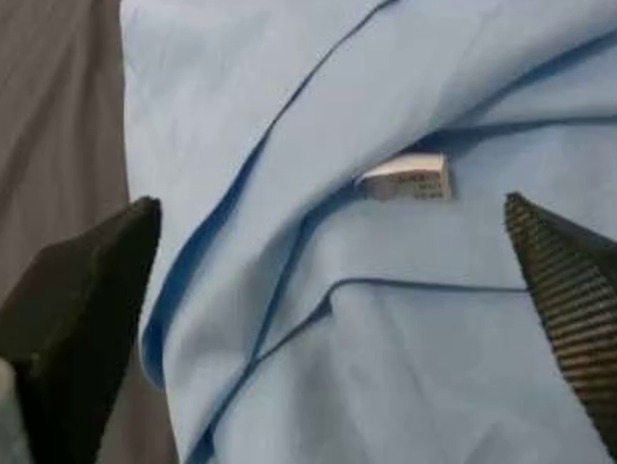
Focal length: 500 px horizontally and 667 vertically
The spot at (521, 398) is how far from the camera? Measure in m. About 0.155 m from the camera.
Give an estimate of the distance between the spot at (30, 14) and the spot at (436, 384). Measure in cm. Best guess: 42.7 cm.
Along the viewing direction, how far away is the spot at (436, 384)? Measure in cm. Approximately 16.1 cm.
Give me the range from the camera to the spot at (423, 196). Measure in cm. Close to 17.9 cm.
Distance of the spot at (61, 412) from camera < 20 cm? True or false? True.
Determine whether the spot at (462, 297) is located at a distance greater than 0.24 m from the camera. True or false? False.
